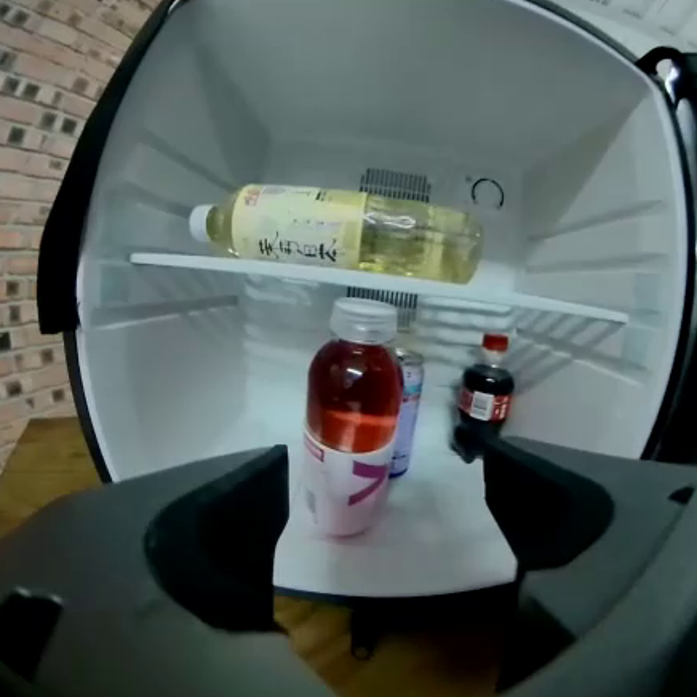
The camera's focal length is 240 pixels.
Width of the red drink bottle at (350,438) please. 5.9 centimeters
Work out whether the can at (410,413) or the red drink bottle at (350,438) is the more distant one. the can
